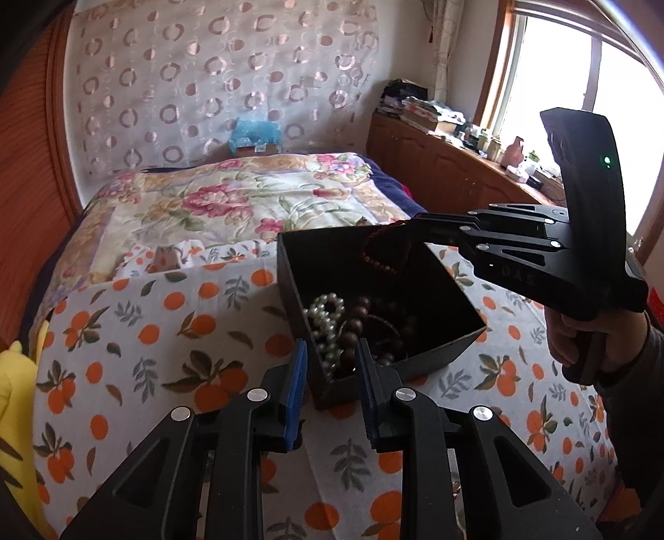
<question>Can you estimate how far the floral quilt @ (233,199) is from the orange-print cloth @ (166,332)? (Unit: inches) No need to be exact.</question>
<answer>That's roughly 32 in.</answer>
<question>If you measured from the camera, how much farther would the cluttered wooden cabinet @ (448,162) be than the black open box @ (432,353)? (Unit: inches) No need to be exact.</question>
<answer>47 in behind.</answer>
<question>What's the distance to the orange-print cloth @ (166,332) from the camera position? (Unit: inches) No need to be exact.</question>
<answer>About 7 in from the camera.</answer>
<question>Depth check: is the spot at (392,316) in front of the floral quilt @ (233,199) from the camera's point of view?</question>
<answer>Yes.</answer>
